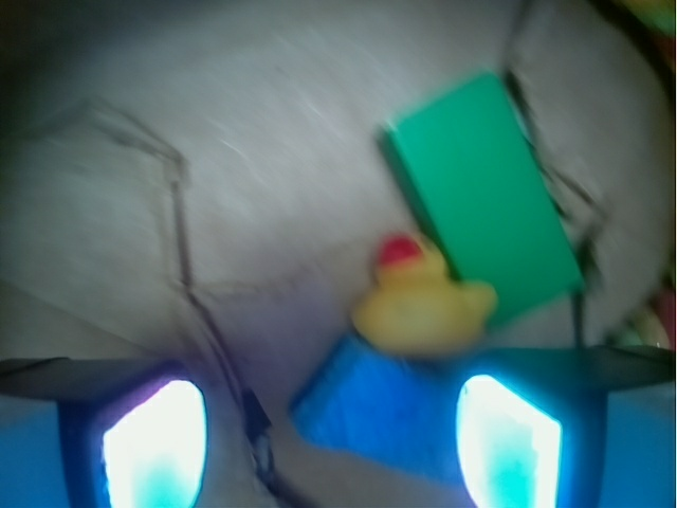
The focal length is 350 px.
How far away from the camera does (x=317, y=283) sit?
0.096m

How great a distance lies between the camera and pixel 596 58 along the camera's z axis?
8.9 cm

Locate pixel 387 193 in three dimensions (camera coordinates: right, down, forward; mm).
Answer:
(18, -18, 94)

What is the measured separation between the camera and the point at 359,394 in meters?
0.082

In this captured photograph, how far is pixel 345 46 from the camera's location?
0.089m

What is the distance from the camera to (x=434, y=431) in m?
0.084

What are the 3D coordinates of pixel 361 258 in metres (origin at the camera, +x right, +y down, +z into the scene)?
(0.011, 0.000, 0.095)

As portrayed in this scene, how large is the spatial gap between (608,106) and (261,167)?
0.327ft

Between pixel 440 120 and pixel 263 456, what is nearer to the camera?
pixel 440 120

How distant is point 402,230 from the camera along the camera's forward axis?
95 mm

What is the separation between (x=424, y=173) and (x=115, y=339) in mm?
93

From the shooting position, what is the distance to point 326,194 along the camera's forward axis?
9.3cm

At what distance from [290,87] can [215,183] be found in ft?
0.104

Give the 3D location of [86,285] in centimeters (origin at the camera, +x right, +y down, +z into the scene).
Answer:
(-6.4, 0.7, 9.3)

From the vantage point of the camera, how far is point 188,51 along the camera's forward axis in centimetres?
8.7

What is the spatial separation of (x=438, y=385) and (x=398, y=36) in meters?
0.090

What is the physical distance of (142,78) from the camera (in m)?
0.087

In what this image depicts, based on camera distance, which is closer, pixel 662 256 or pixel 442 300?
pixel 442 300

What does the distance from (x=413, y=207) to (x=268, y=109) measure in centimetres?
4.6
